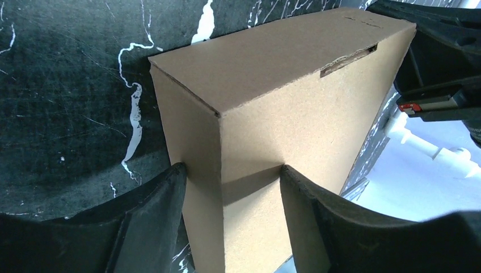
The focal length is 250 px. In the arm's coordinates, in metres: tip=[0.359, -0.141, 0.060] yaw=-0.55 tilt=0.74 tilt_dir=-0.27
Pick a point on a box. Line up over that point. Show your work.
Box: at (271, 92)
Going straight down, the gripper lands at: (232, 168)
Gap right in the picture ≈ 0.003 m
Gap up in the picture ≈ 0.059 m
Picture right, in the arm's axes = (cos(yaw), sin(yaw)) = (cos(-0.55), sin(-0.55)) = (0.853, -0.523)
Picture up, in the arm's axes = (-sin(yaw), cos(yaw)) = (0.523, 0.853)
Move = gap right × picture right + gap up × picture up = 0.003 × (0.853, -0.523) + 0.059 × (0.523, 0.853) = (0.033, 0.049) m
New position = tip + move = (0.359, -0.141) + (0.033, 0.049) = (0.392, -0.092) m
Distance to move = √(0.033² + 0.049²) = 0.059 m
Lined up before moving (within 0.02 m)? 0.059 ≥ 0.02, so no
